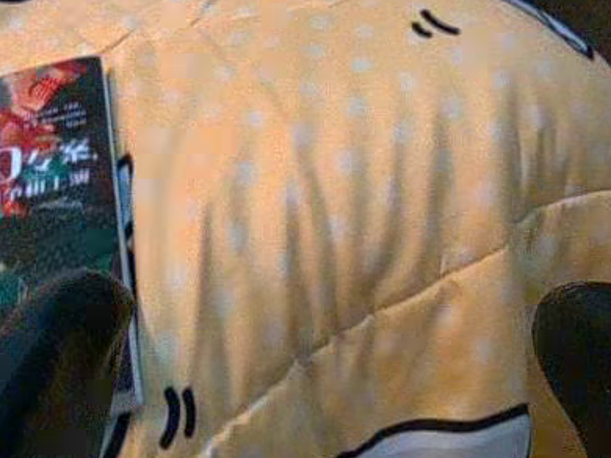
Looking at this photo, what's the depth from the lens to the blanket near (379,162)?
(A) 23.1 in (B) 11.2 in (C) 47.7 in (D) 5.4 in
B
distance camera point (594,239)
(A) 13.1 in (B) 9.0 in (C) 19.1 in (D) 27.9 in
A
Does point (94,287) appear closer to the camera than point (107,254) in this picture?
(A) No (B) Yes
B
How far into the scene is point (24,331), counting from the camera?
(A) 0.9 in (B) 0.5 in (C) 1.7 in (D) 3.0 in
D
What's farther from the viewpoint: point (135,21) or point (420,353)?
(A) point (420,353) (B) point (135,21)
B
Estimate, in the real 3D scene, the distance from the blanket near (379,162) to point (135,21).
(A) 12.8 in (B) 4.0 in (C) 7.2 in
C
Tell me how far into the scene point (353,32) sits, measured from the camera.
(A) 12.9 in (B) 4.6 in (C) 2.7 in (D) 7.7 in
A
